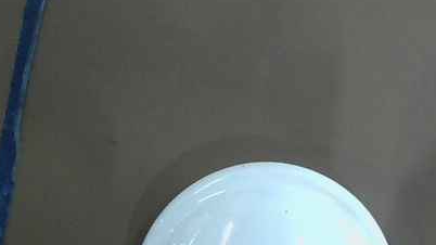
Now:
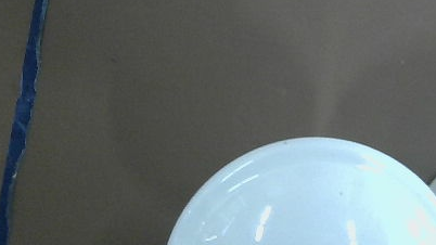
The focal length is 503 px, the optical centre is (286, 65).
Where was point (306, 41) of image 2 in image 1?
[354, 119]
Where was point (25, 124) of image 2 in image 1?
[1, 224]
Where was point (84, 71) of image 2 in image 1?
[75, 156]
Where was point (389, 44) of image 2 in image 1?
out of view
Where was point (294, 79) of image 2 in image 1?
[339, 166]
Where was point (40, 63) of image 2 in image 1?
[20, 146]
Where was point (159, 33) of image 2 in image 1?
[171, 108]
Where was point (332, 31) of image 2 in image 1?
[386, 107]
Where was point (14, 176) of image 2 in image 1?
out of view
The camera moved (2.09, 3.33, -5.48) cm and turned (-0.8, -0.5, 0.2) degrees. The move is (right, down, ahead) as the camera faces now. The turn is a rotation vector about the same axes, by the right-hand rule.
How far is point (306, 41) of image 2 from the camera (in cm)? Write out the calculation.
Match in image 1: (354, 119)
Lens distortion: small
Corrected for the turn = (354, 119) rotated by (0.8, 0.5, -0.2) degrees = (359, 112)
Disparity in y = 112 − 41 = 71 px
Pixels from centre = 112 − 65 = 47 px
Depth = (focal length × move down − pixels from centre × move ahead) / disparity = (503 × 3.33 − 47 × (-5.48)) / 71 = (1674.99 − (-257.56)) / 71 = 1932.55 / 71 = 27.2 cm
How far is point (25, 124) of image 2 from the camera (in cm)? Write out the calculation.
Match in image 1: (1, 224)
Lens distortion: small
Corrected for the turn = (1, 224) rotated by (0.8, 0.5, -0.2) degrees = (9, 217)
Disparity in y = 217 − 124 = 93 px
Pixels from centre = 217 − 65 = 152 px
Depth = (focal length × move down − pixels from centre × move ahead) / disparity = (503 × 3.33 − 152 × (-5.48)) / 93 = (1674.99 − (-832.96)) / 93 = 2507.95 / 93 = 27.0 cm
